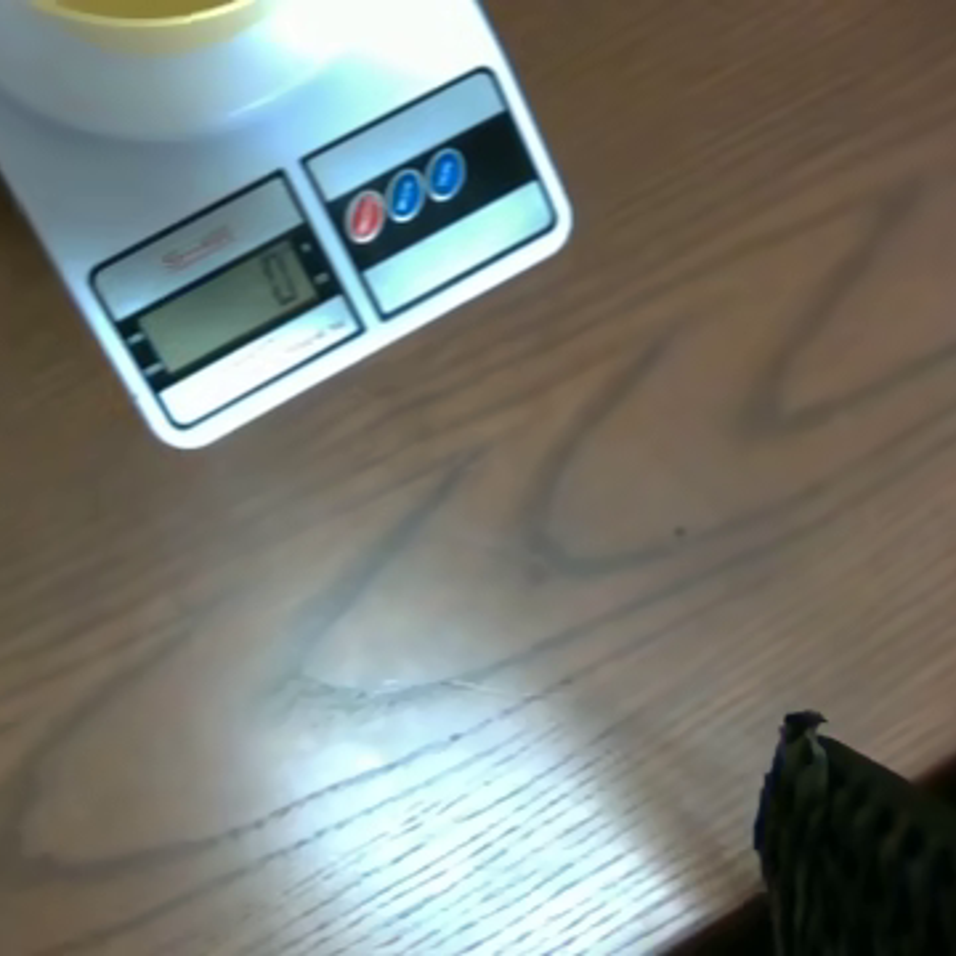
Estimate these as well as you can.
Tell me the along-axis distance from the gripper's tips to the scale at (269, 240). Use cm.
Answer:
19.9
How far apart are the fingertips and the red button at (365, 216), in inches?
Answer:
8.2
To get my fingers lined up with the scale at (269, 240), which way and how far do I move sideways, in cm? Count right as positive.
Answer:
-3.0
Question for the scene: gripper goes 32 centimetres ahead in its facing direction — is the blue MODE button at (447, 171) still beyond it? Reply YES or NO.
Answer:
NO
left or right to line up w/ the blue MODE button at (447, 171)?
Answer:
right
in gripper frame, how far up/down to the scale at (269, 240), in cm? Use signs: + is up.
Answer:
2.1
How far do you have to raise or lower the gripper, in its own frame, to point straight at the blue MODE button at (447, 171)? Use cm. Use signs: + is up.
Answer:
4.0
